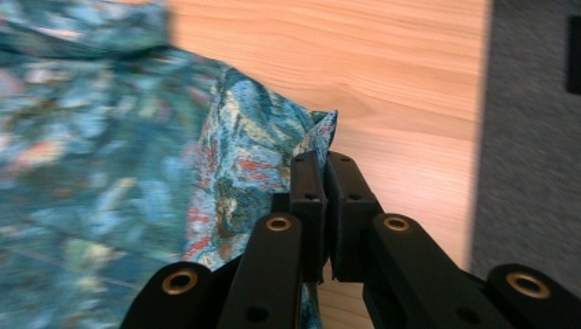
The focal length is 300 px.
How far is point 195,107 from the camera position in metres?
0.194

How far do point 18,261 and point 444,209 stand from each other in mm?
239

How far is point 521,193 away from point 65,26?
36.18 inches

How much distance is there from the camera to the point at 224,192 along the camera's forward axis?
5.96 inches

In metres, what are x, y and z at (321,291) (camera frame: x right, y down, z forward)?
(0.016, 0.064, 0.150)

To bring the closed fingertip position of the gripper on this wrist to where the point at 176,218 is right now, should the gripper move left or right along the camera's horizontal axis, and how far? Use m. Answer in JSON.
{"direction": "left", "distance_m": 0.074}

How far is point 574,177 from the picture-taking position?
2.410 feet

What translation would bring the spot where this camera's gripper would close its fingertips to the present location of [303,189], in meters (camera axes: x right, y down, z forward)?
(-0.005, 0.001, -0.028)

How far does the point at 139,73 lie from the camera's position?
0.207 metres

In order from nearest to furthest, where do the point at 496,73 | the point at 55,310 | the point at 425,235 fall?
the point at 425,235
the point at 55,310
the point at 496,73

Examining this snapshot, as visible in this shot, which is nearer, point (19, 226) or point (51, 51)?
point (19, 226)

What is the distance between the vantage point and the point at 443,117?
178mm

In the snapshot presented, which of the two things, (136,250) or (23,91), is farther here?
(23,91)

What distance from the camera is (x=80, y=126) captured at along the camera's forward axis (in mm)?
196

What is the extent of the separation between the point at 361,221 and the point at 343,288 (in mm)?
87

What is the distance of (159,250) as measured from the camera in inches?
6.45

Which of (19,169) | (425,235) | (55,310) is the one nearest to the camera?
(425,235)

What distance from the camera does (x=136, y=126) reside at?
7.58 inches

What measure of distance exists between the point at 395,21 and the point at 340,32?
3.9 centimetres

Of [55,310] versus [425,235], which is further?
[55,310]

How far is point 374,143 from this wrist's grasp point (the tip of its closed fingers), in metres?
0.078

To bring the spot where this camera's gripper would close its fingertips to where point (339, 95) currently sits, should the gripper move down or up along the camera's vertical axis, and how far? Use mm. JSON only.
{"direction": "up", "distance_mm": 50}

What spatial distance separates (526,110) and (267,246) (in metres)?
1.000

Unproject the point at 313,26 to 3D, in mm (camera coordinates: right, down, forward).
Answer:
(16, -97, 210)

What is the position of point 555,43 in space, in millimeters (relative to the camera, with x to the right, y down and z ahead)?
(777, -354, 867)

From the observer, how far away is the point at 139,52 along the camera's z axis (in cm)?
21.2
